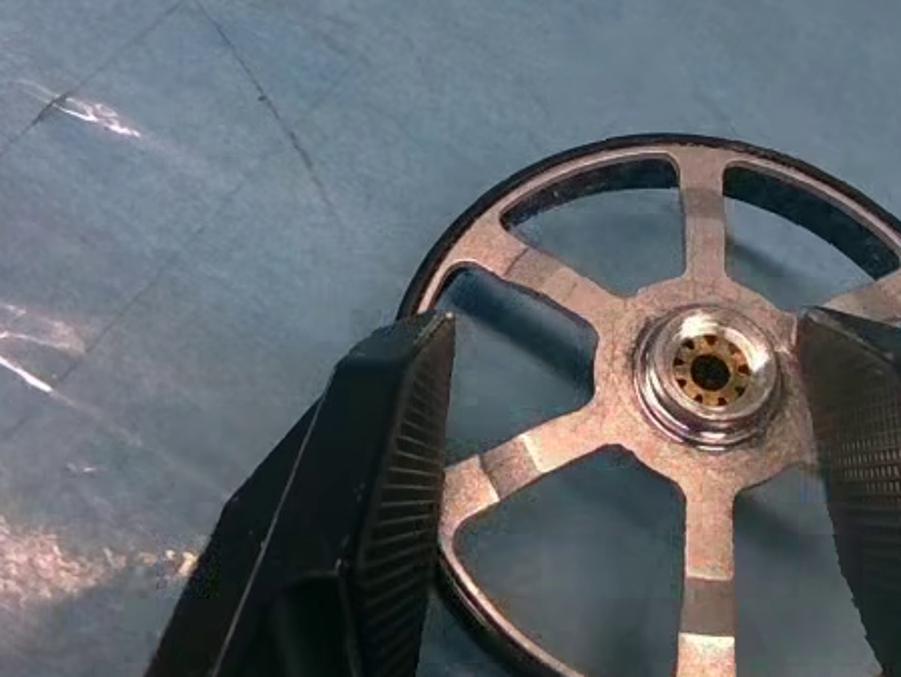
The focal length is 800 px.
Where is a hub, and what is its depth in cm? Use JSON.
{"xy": [705, 364], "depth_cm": 10.4}
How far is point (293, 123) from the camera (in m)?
0.139
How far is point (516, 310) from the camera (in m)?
0.132
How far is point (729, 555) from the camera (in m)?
0.098
